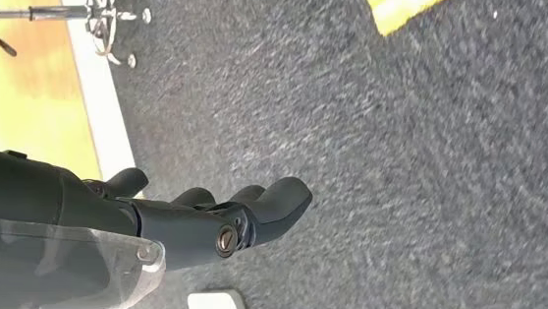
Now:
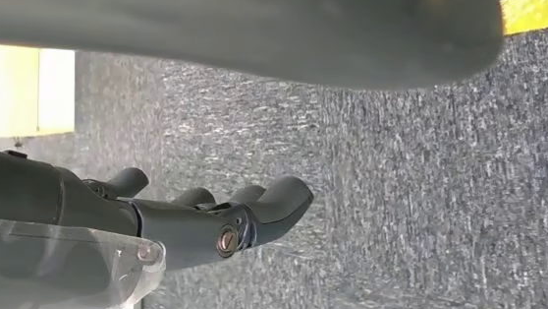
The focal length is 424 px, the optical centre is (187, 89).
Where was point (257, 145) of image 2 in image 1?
[328, 146]
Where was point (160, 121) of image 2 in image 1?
[224, 157]
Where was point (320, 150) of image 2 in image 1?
[396, 127]
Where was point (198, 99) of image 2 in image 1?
[255, 122]
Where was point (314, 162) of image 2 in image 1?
[394, 142]
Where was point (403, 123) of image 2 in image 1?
[474, 67]
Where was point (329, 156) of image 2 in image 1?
[408, 131]
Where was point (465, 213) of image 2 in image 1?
out of view
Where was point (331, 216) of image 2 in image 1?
[433, 192]
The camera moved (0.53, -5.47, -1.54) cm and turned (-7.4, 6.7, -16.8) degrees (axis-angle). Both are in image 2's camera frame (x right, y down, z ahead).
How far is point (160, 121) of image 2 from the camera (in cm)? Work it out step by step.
In image 1: (224, 157)
Lens distortion: small
Without the rotation = (224, 157) rotated by (7.4, -6.7, 16.8) degrees = (162, 103)
Disparity in y = 103 - 121 = -18 px
Pixels from centre = 103 - 89 = 14 px
Depth = (focal length * move down - pixels from centre * move ahead) / disparity = (424 * (-5.47) - 14 * (-1.54)) / (-18) = (-2319.28 - (-21.56)) / (-18) = -2297.72 / (-18) = 127.7 cm
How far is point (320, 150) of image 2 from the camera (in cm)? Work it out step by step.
In image 1: (396, 127)
Lens distortion: small
Without the rotation = (396, 127) rotated by (7.4, -6.7, 16.8) degrees = (325, 121)
Disparity in y = 121 - 150 = -29 px
Pixels from centre = 121 - 89 = 32 px
Depth = (focal length * move down - pixels from centre * move ahead) / disparity = (424 * (-5.47) - 32 * (-1.54)) / (-29) = (-2319.28 - (-49.28)) / (-29) = -2270 / (-29) = 78.3 cm
